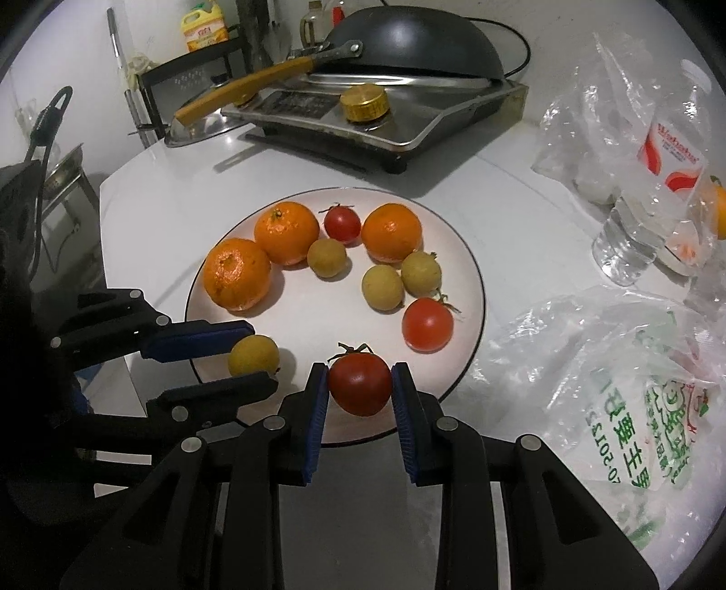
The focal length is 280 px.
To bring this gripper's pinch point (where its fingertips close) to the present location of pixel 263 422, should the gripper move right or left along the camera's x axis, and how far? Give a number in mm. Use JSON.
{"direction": "left", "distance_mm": 31}

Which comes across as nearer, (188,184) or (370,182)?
(370,182)

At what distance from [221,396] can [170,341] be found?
0.038m

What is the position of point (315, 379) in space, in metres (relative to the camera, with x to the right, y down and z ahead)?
(-0.017, 0.032, 0.104)

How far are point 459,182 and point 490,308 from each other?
149 mm

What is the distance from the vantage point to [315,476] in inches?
4.70

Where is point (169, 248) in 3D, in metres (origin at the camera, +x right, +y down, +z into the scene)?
(-0.187, -0.048, 0.227)

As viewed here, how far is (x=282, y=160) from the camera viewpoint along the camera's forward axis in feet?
0.986

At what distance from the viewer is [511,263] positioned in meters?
0.193

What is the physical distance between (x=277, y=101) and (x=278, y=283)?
0.240 meters

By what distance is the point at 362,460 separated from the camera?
0.124 m

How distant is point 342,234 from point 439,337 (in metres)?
0.096

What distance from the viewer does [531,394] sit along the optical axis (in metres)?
0.123

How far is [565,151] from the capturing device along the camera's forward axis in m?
0.231

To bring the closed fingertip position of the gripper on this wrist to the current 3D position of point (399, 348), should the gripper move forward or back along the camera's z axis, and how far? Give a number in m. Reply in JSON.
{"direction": "forward", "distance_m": 0.023}

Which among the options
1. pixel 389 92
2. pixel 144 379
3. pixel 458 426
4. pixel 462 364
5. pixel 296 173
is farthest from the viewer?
pixel 296 173

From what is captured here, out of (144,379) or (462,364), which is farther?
(144,379)

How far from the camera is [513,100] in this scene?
375 mm

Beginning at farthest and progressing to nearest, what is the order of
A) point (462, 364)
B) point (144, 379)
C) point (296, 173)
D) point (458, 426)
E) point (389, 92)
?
point (296, 173)
point (389, 92)
point (144, 379)
point (462, 364)
point (458, 426)

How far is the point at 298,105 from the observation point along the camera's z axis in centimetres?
24.2

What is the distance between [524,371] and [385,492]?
0.322 feet

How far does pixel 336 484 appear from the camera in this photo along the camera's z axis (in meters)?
0.117

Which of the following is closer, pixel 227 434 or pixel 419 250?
pixel 227 434

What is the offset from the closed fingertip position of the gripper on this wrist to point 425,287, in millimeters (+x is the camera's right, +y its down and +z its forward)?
(37, -42, 29)

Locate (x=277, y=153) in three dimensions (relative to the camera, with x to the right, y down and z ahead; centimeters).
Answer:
(-10.6, -18.5, 31.5)

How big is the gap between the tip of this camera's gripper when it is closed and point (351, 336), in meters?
0.033

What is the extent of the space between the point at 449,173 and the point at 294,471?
293mm
